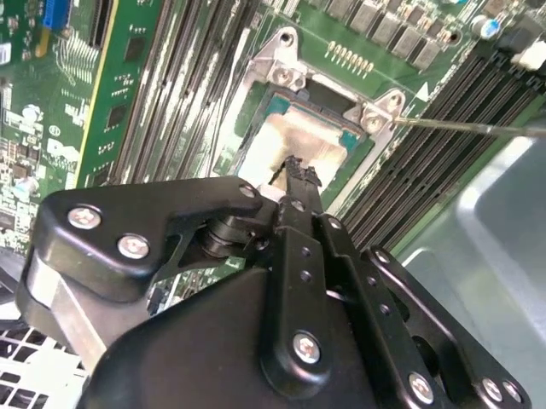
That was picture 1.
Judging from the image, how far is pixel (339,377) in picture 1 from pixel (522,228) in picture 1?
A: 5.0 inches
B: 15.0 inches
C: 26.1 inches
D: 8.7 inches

A

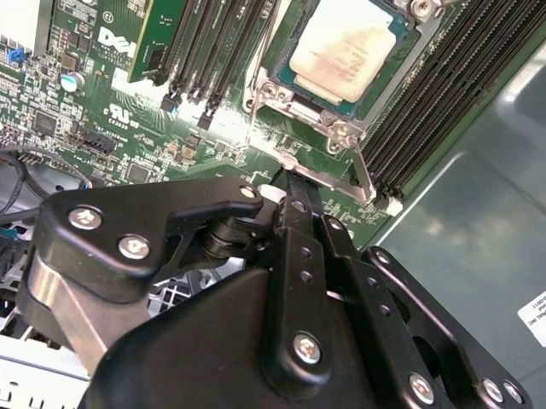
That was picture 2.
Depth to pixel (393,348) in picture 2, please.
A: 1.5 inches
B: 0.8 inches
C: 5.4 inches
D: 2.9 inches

D

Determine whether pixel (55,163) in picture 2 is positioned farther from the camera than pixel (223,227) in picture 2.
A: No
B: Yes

B

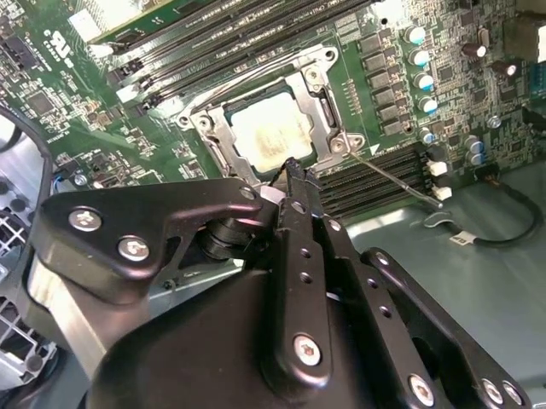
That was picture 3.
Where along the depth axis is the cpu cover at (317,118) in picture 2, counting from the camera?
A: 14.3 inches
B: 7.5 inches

B

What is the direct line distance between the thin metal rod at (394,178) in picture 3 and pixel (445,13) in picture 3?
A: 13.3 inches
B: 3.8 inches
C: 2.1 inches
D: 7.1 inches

B

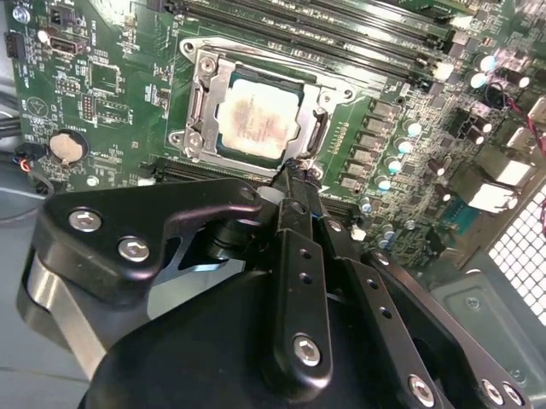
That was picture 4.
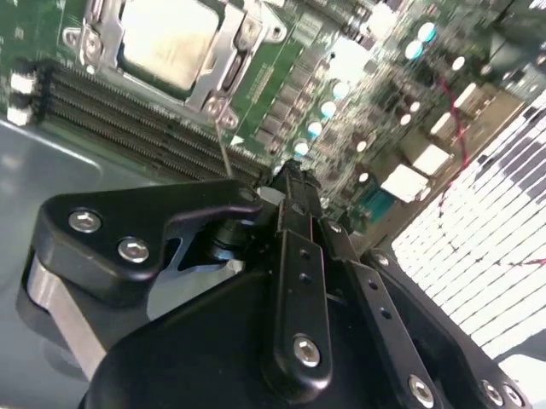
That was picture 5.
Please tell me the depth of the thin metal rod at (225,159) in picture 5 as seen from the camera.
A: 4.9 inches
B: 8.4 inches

B

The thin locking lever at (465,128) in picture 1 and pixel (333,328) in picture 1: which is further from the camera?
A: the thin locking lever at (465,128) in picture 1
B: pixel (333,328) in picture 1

A

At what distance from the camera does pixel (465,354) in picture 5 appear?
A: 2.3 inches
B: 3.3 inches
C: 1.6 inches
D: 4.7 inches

B

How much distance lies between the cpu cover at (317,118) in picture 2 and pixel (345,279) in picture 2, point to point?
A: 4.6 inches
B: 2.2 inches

A

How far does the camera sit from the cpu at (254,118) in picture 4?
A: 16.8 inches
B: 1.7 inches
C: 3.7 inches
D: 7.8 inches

D

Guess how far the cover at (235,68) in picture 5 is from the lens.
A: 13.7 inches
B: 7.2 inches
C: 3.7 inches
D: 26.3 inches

B

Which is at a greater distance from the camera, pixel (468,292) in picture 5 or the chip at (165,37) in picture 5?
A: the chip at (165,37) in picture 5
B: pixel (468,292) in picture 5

A

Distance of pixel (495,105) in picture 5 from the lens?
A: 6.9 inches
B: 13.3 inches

A

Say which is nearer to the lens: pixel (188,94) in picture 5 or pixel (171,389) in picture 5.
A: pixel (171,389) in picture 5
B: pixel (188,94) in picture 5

A

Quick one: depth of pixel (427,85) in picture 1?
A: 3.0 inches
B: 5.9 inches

B

